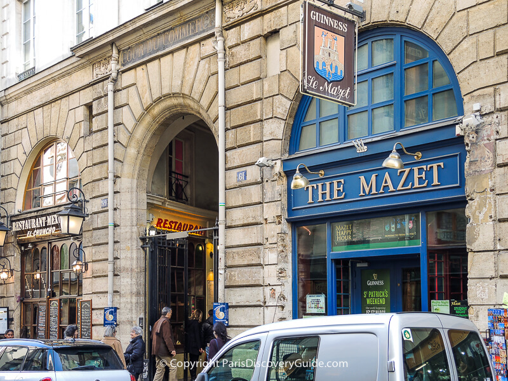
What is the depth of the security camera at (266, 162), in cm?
1308.6
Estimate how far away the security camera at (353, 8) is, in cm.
1178.1
